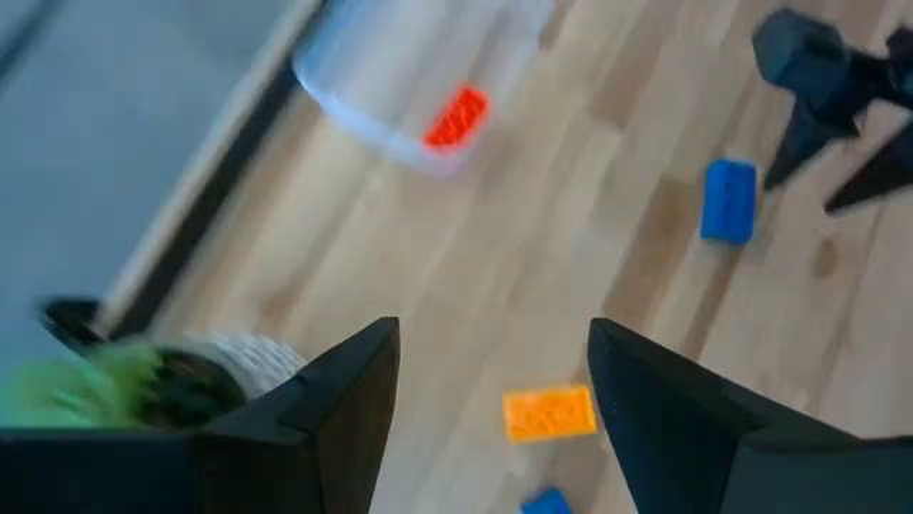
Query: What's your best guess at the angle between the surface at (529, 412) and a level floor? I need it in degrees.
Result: 3
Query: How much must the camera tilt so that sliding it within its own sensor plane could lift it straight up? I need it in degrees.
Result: 79
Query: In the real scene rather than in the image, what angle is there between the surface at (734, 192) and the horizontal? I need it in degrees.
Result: 2
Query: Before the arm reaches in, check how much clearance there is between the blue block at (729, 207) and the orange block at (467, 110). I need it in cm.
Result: 18.7
